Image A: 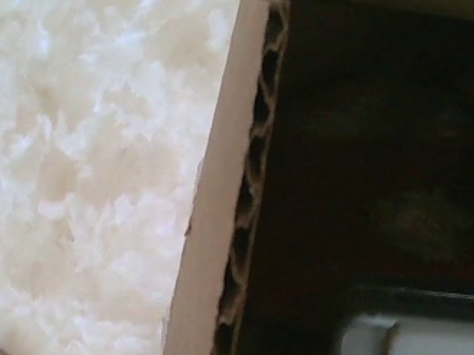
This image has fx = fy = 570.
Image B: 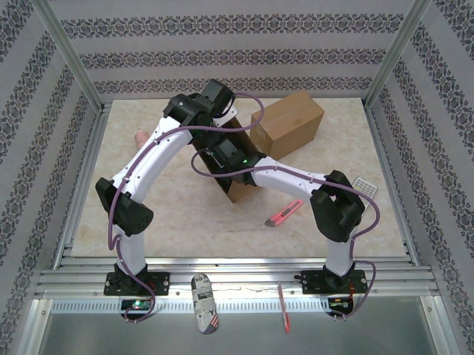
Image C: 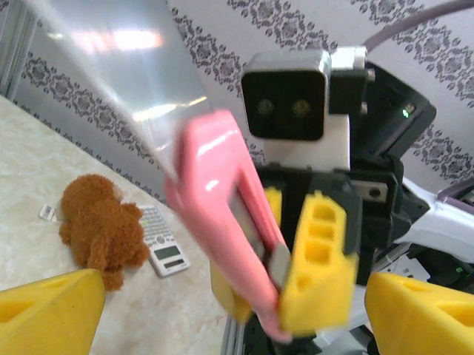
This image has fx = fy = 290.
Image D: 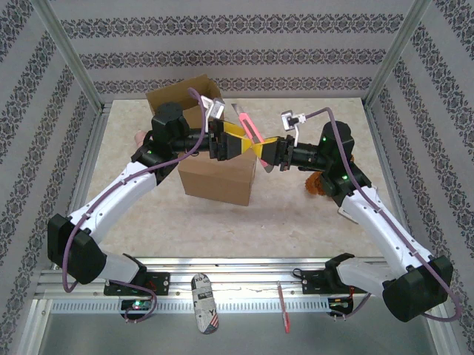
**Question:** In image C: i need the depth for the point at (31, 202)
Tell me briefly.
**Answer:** Approximately 50.4 cm.

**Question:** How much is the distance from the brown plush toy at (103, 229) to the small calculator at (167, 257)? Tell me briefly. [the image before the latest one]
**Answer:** My estimate is 16.4 cm.

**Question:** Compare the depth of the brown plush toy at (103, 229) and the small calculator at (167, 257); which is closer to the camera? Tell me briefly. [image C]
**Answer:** It looks like the brown plush toy is nearer.

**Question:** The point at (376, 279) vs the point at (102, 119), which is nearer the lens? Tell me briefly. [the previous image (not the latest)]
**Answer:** The point at (376, 279) is the nearer one.

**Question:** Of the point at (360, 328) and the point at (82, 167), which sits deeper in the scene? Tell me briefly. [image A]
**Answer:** Farther: the point at (82, 167)

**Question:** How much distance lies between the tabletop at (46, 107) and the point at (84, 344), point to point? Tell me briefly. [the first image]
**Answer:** Best guess: 17.8 cm.

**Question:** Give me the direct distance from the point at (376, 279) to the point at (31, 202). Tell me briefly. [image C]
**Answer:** I'd say 57.2 cm.

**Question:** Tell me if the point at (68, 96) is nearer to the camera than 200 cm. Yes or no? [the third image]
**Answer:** Yes

